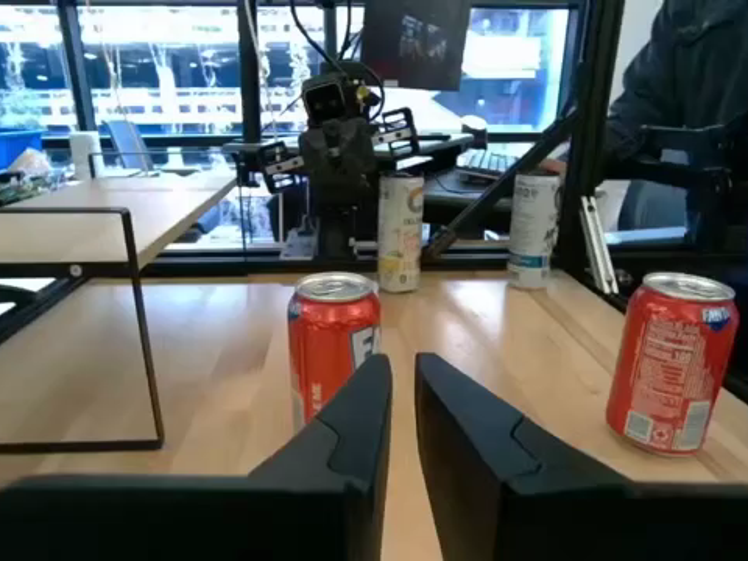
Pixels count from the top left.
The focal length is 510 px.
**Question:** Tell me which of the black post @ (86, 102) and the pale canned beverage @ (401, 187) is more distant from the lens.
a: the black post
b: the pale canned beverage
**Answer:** a

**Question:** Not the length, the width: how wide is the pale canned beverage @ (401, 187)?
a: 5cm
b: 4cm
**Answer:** a

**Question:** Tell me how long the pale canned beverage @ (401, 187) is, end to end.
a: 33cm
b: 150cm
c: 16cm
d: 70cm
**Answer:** c

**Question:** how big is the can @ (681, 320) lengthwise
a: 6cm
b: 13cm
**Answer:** b

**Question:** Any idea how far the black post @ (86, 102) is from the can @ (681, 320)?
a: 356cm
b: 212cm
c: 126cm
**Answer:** a

